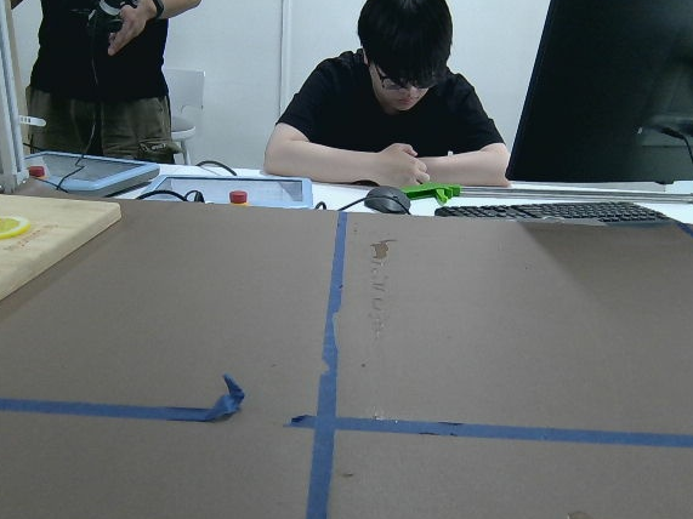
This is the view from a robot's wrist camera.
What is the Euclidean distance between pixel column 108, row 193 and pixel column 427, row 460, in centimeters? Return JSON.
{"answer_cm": 92.3}
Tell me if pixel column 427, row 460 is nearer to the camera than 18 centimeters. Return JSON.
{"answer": false}
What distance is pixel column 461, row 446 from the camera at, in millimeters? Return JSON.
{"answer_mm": 281}
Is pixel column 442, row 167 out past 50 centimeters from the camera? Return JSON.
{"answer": true}
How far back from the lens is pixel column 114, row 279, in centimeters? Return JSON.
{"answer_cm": 44.5}
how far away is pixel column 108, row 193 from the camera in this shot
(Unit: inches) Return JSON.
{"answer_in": 40.5}
